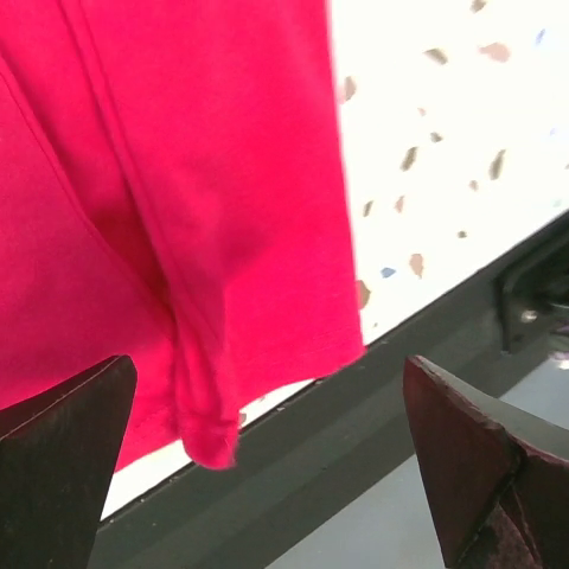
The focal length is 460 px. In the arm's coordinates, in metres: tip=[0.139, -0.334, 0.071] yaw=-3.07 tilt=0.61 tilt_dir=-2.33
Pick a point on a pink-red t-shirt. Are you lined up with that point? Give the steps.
Pink-red t-shirt: at (125, 166)
Where the gripper would land if it went straight down: (218, 306)
Gap right in the picture ≈ -0.026 m
Gap up in the picture ≈ 0.055 m
Picture right, in the arm's axes = (cos(yaw), sin(yaw)) = (cos(-3.07), sin(-3.07)) = (-0.997, -0.072)
Picture up, in the arm's axes = (-sin(yaw), cos(yaw)) = (0.072, -0.997)
Move = gap right × picture right + gap up × picture up = -0.026 × (-0.997, -0.072) + 0.055 × (0.072, -0.997) = (0.030, -0.053) m
New position = tip + move = (0.139, -0.334) + (0.030, -0.053) = (0.169, -0.387) m
Length of the move = √(0.030² + (-0.053)²) = 0.061 m
Lined up (within 0.02 m)? 0.061 ≥ 0.02, so no
